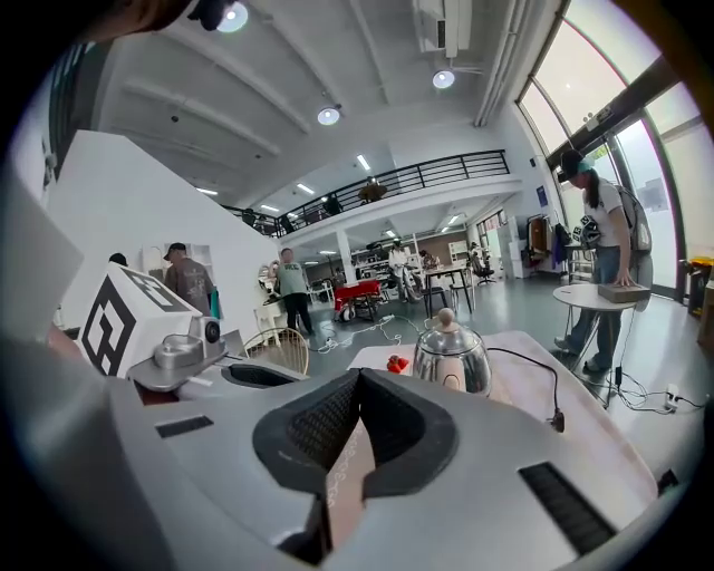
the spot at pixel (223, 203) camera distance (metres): 4.57
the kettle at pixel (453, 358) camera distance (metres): 0.21
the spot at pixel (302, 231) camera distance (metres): 5.04
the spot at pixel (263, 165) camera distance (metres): 4.17
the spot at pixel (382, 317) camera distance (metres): 3.27
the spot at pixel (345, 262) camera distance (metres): 4.78
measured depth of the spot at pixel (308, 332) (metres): 3.18
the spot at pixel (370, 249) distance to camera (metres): 4.60
